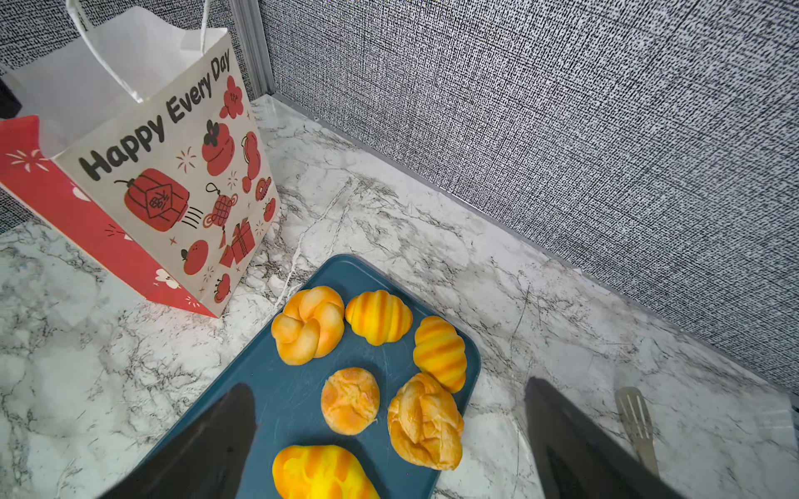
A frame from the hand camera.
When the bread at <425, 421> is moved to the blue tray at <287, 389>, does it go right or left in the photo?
left
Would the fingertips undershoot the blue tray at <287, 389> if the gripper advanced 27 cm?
no
